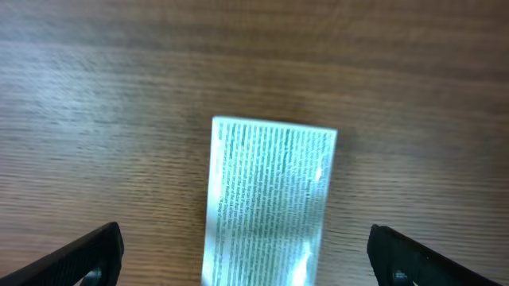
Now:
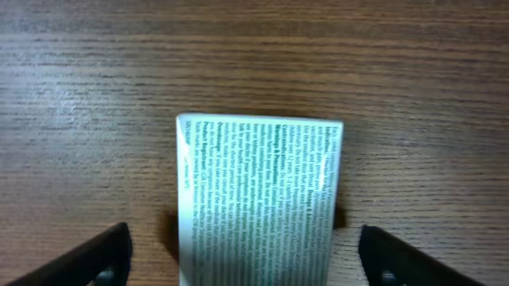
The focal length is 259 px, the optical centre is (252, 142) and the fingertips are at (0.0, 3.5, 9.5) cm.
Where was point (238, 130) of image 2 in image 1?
[258, 131]
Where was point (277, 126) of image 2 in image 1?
[287, 130]
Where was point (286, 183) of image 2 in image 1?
[292, 173]
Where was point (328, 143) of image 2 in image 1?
[324, 145]
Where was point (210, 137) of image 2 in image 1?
[237, 135]
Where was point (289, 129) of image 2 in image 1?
[296, 133]
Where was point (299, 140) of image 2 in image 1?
[303, 141]
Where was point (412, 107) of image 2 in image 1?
[393, 123]
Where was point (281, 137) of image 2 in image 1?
[289, 139]
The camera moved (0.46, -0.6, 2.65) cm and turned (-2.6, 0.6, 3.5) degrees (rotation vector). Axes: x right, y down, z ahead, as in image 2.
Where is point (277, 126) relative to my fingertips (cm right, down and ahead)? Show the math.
Same point in image 1: (287, 130)
Lens distortion: small
Corrected for the turn = (287, 130) rotated by (2.6, -0.6, -3.5) degrees = (283, 116)
Parallax in y = 116 - 126 = -10 px
Pixels from centre = 116 - 142 = -26 px
Depth = (focal length * move down - pixels from centre * move ahead) / parallax = (259 * (-0.6) - (-26) * 2.65) / (-10) = (-155.4 - (-68.9)) / (-10) = -86.5 / (-10) = 8.7 cm
Right of the camera = (x - centre x) * depth / focal length = (277 - 252) * 8.7 / 259 = 0.8 cm
Down from the camera = (y - centre y) * depth / focal length = (126 - 142) * 8.7 / 259 = -0.5 cm
From the fingertips = (right, down, depth) - fingertips = (0.8, -0.5, 8.7) - (0.0, 3.5, 9.5) = (0.8, -4.0, -0.8) cm
Between the fingers? no
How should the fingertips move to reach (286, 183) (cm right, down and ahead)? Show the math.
Same point in image 1: (292, 173)
Lens distortion: small
Corrected for the turn = (292, 173) rotated by (2.6, -0.6, -3.5) degrees = (291, 159)
Parallax in y = 159 - 183 = -24 px
Pixels from centre = 159 - 142 = 17 px
Depth = (focal length * move down - pixels from centre * move ahead) / parallax = (259 * (-0.6) - 17 * 2.65) / (-24) = (-155.4 - 45.05) / (-24) = -200.45 / (-24) = 8.4 cm
Right of the camera = (x - centre x) * depth / focal length = (286 - 252) * 8.4 / 259 = 1.1 cm
Down from the camera = (y - centre y) * depth / focal length = (183 - 142) * 8.4 / 259 = 1.3 cm
From the fingertips = (right, down, depth) - fingertips = (1.1, 1.3, 8.4) - (0.0, 3.5, 9.5) = (1.1, -2.2, -1.1) cm
Between the fingers? no
